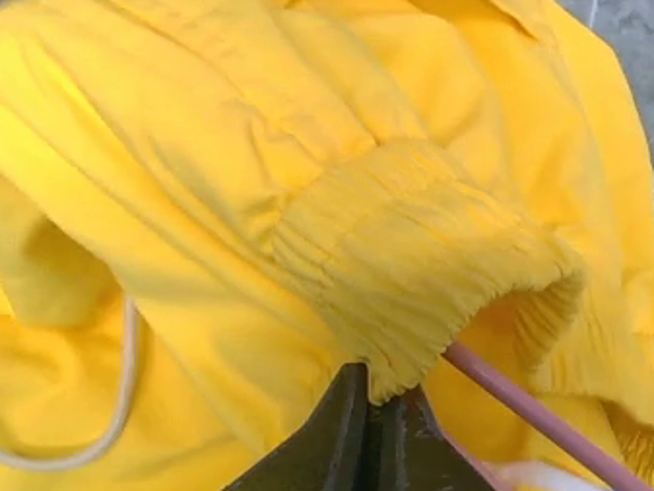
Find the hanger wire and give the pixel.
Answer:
(575, 449)

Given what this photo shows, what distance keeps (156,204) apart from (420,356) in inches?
2.58

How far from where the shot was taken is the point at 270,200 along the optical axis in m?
0.159

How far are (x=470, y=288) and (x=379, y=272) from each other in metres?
0.018

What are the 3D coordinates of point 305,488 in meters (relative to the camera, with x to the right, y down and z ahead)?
(-0.002, 0.028, 0.086)

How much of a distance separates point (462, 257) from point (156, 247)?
6.6 cm

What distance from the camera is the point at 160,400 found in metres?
0.260

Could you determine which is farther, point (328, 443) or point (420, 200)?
point (420, 200)

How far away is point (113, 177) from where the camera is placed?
16.5 cm

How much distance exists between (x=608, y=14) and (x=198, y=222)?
1.106ft

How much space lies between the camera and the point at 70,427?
26.5cm

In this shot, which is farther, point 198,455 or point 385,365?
point 198,455

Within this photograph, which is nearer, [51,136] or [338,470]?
[338,470]

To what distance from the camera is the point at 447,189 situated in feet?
0.523

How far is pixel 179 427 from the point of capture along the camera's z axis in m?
0.262

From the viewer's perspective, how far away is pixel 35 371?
269mm

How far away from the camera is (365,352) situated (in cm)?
14.6

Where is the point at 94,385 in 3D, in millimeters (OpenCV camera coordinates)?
(-78, 47, 264)
